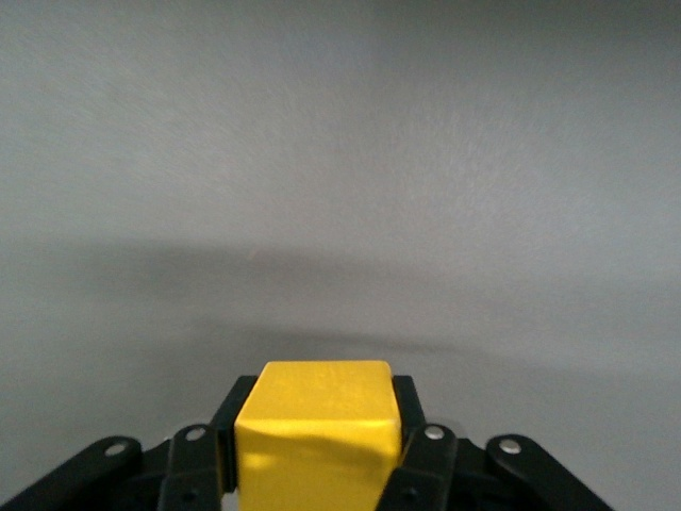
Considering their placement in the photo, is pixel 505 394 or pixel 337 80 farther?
pixel 505 394

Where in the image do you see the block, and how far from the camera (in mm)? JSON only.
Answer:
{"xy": [318, 442], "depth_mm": 115}

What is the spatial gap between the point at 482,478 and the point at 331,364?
2.72 inches

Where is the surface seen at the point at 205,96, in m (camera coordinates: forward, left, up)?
(0.217, 0.073, 0.085)

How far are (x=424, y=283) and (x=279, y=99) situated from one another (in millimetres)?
126

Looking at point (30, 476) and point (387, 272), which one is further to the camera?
point (30, 476)

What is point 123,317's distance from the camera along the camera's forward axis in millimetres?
236

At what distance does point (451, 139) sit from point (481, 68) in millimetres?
39

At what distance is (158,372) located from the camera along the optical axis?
0.788 feet

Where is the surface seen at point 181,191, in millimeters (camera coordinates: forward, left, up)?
(225, 89, 36)

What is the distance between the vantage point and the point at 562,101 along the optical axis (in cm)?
21.4

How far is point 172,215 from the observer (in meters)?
0.23

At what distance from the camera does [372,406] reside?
0.405 ft

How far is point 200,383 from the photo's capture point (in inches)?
9.47

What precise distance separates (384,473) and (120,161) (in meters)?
0.20

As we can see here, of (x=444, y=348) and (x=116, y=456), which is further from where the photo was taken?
(x=444, y=348)

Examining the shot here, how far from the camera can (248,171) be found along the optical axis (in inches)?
8.76

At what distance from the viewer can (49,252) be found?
23.1cm
